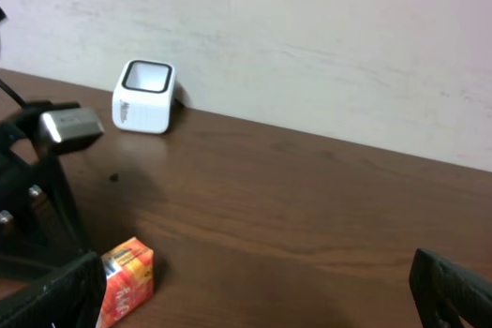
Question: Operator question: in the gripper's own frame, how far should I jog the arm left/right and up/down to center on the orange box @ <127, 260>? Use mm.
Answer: left 91 mm; down 82 mm

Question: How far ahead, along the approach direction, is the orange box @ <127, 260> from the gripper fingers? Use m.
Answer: 0.099 m

